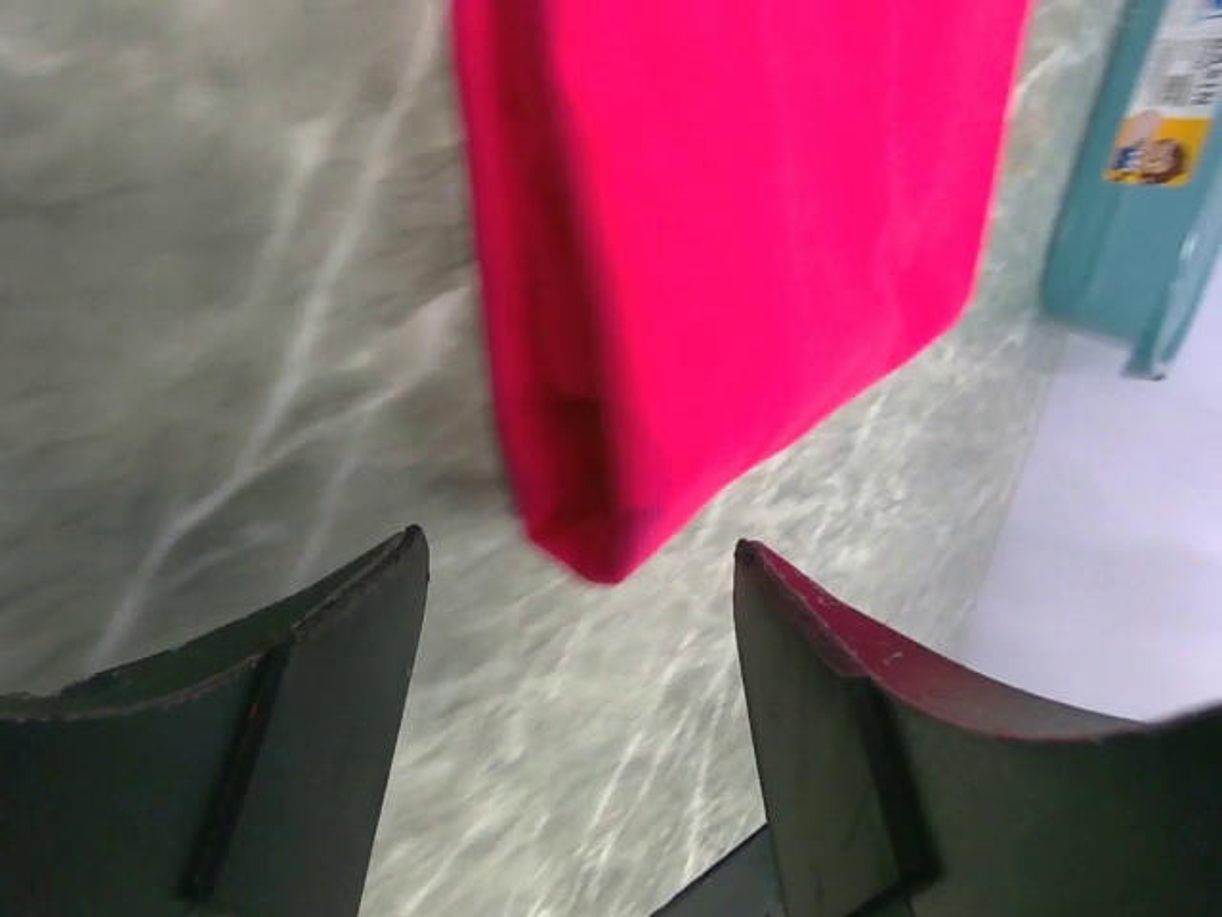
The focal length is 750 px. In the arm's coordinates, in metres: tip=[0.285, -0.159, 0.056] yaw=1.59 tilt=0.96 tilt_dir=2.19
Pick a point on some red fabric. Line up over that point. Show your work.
Red fabric: at (732, 191)
Where the gripper would land: (436, 487)
Offset right in the picture ≈ 0.065 m
Offset up in the picture ≈ 0.065 m
Picture right, in the arm's axes = (cos(yaw), sin(yaw)) = (cos(1.59), sin(1.59)) = (-0.019, 1.000)
Picture up, in the arm's axes = (-sin(yaw), cos(yaw)) = (-1.000, -0.019)
Move = offset right · picture right + offset up · picture up = 0.065 · (-0.019, 1.000) + 0.065 · (-1.000, -0.019) = (-0.066, 0.064) m
Target = tip + move = (0.285, -0.159) + (-0.066, 0.064) = (0.219, -0.095) m
Distance to move = √((-0.066)² + 0.064²) = 0.092 m
Already lined up (within 0.02 m)? 0.092 ≥ 0.02, so no
